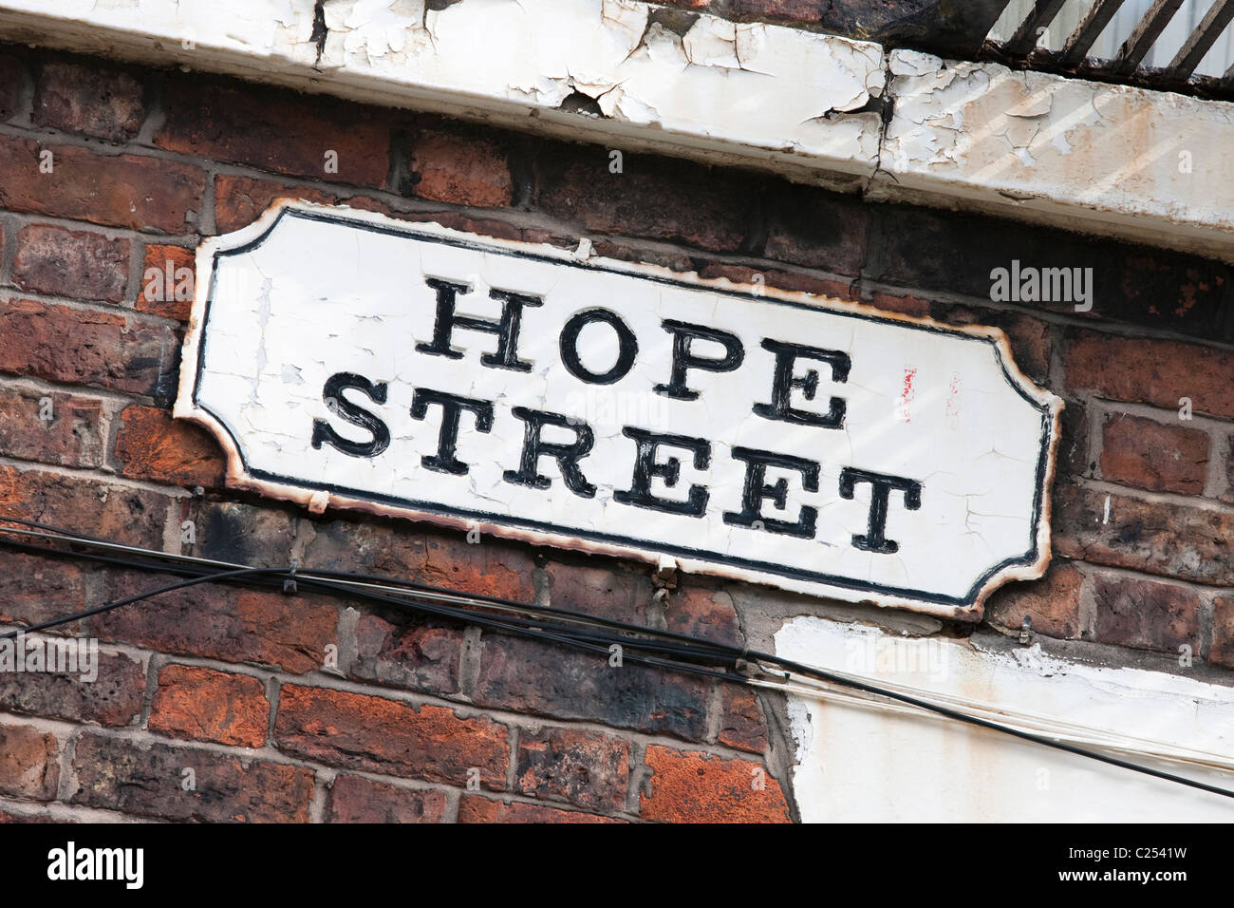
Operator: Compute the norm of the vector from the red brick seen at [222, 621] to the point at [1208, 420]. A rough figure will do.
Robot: 3 ft
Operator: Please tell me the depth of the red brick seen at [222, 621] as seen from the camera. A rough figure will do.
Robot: 5 ft
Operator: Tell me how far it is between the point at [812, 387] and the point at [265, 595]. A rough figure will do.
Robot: 2 ft
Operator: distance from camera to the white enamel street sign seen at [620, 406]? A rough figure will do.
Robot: 5 ft
